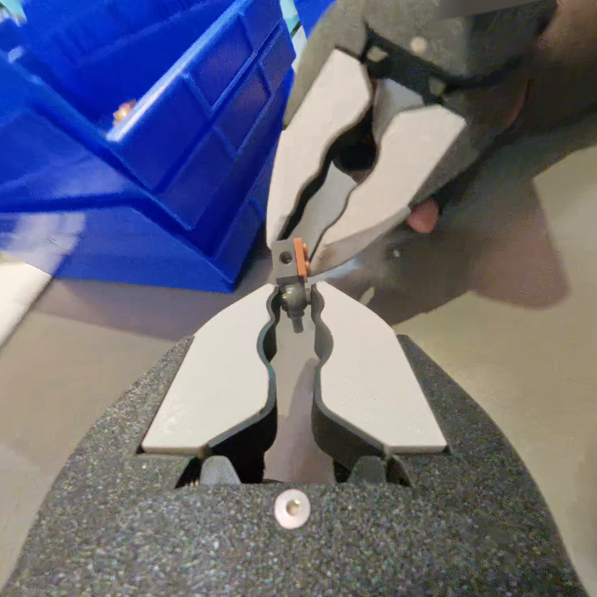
nearer to lens (the spot at pixel (x=189, y=310) / the spot at pixel (x=370, y=218)) = the spot at pixel (x=370, y=218)
deeper of the spot at pixel (x=215, y=411) and the spot at pixel (x=115, y=341) = the spot at pixel (x=115, y=341)
the spot at pixel (x=381, y=402) observed depth = 3 inches
